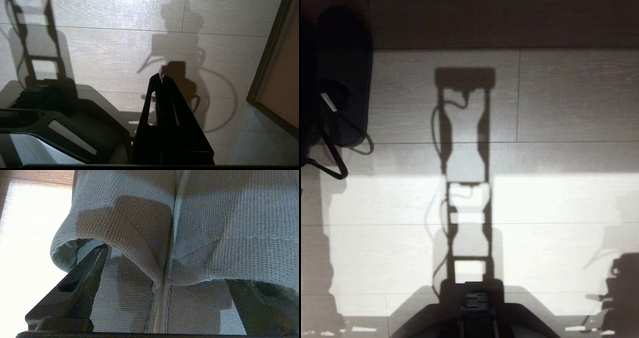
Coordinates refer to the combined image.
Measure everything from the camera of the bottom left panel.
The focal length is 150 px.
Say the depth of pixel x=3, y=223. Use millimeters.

162 millimeters

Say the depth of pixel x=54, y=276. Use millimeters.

157 millimeters

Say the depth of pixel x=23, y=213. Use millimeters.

161 millimeters

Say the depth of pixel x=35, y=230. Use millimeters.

161 millimeters

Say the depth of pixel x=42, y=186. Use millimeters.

160 millimeters

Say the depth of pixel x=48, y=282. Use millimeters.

158 millimeters

